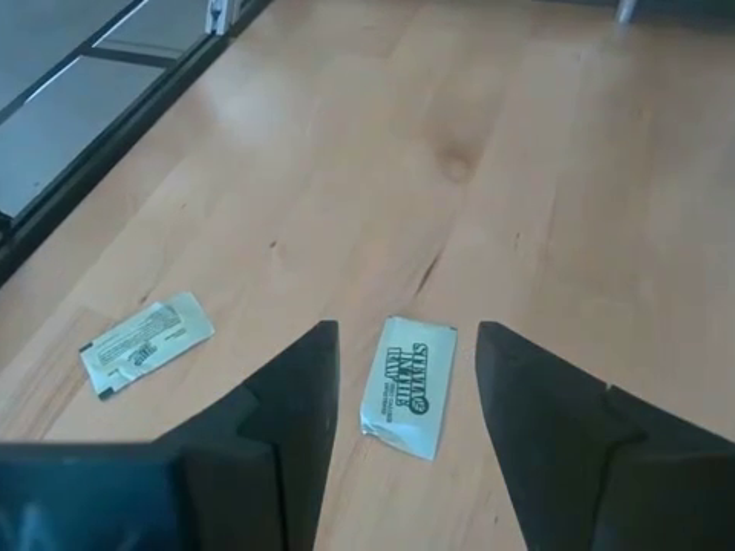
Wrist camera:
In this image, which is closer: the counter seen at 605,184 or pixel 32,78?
the counter seen at 605,184
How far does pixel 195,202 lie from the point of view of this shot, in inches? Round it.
12 inches
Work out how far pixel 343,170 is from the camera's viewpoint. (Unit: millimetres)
310 millimetres
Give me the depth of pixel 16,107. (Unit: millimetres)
1897 millimetres
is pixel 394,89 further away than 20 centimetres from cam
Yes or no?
yes
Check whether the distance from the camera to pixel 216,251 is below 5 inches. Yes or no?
no
